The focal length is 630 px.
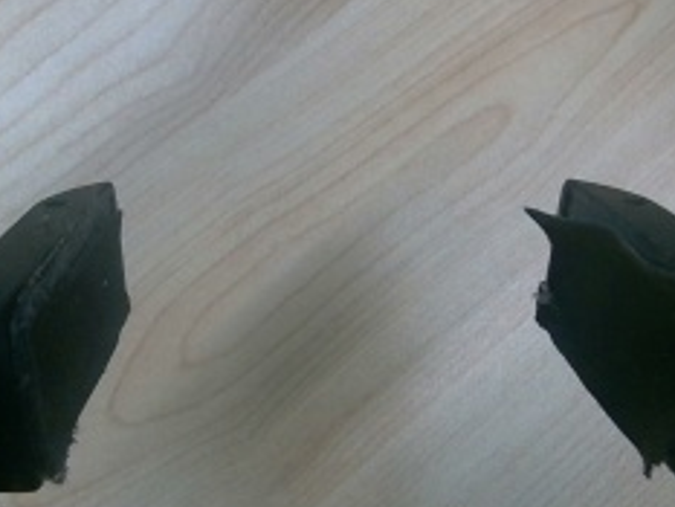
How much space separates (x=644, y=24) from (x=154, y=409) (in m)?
0.162

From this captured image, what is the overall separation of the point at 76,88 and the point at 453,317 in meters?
0.111

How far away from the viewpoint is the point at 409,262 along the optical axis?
16.0 centimetres

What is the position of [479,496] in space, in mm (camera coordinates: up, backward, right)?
(-59, -157, 34)

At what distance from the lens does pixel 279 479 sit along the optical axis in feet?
0.497

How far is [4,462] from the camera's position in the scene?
0.243ft

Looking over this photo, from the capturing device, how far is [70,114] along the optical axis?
0.153m

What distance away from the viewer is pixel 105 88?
0.507ft

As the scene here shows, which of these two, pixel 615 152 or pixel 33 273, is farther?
pixel 615 152

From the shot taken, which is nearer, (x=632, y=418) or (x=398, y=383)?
(x=632, y=418)

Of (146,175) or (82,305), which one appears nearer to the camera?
(82,305)

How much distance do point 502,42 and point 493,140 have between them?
27 millimetres

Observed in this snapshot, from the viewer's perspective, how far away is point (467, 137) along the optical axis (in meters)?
0.164

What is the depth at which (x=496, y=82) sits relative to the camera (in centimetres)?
16.7

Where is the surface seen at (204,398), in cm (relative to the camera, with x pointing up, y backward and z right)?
(-3.5, -15.1, -3.2)

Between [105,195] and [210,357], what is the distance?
6.4 centimetres

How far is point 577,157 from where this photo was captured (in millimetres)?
167

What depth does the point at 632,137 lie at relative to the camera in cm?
17.0

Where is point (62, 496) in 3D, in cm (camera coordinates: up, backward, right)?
(-5.7, -14.5, -6.5)

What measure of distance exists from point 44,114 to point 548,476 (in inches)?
6.06
